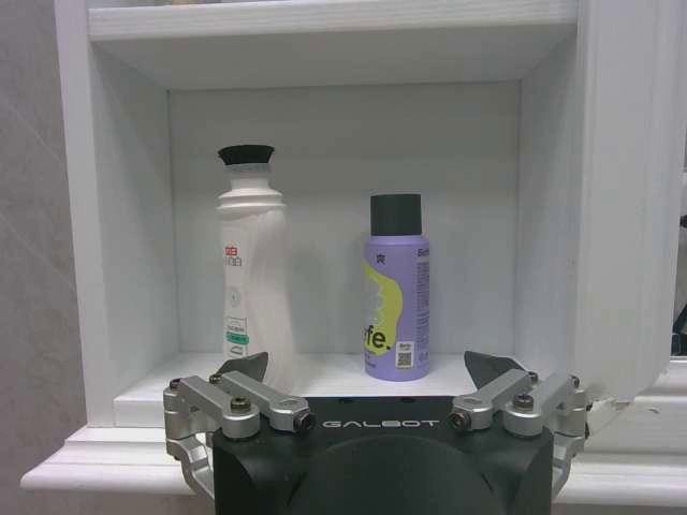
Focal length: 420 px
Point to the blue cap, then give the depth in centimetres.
Not in the image.
